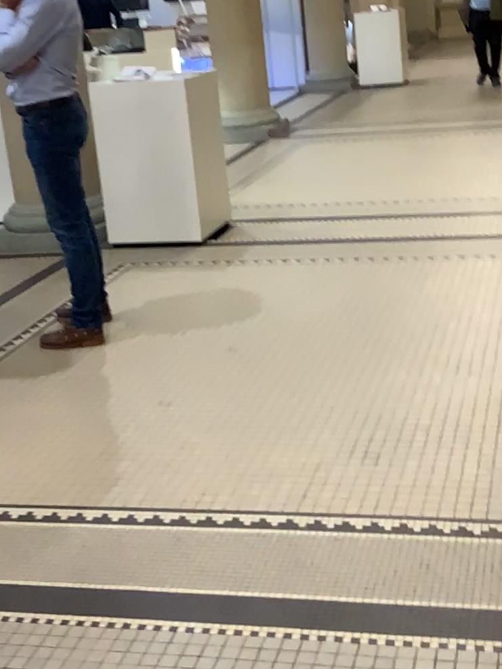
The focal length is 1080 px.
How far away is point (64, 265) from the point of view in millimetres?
4804

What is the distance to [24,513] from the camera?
3317 mm

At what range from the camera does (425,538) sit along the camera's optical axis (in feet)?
9.60

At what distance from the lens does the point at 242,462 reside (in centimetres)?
350

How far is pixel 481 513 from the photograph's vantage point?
3.02 m

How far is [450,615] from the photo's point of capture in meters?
2.58

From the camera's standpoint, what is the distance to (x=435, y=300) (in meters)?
4.81

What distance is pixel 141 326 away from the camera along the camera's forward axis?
4979 mm

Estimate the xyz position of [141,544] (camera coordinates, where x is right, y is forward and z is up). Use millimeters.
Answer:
(-299, 3057, -569)

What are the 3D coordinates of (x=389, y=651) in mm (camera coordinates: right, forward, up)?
(312, 2491, -701)

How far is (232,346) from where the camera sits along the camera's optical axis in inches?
180

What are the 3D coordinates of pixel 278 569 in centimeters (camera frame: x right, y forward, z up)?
(7, 286, -60)
